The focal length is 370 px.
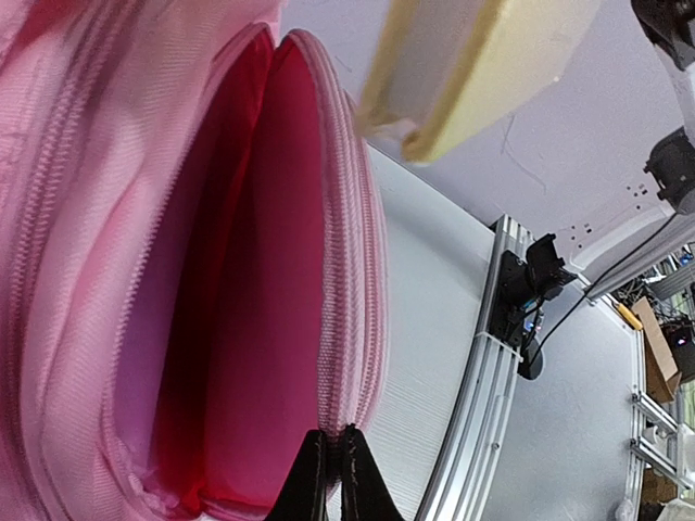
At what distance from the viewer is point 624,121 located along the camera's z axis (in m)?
0.49

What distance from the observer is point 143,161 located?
10.0 cm

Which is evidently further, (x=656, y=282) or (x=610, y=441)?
(x=656, y=282)

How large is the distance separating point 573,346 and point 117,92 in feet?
2.69

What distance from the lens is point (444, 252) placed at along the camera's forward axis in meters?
0.64

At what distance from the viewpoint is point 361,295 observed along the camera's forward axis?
9.4 centimetres

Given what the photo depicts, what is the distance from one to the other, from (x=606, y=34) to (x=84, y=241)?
0.69 metres

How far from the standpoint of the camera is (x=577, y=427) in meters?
0.54

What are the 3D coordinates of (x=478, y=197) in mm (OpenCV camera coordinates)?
(291, -118, 726)

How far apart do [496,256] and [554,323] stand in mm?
187

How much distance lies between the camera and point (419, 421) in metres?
0.46

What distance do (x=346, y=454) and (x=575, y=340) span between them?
77.2cm

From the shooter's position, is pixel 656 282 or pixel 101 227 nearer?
pixel 101 227

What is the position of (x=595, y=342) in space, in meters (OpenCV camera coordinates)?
(0.581, 0.200, 0.680)

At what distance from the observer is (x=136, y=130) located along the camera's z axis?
9.5cm

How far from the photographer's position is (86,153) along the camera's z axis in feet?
0.29

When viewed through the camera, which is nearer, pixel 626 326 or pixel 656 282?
pixel 626 326

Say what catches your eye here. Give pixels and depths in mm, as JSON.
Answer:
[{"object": "cardboard box", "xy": [655, 347], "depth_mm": 1323}]
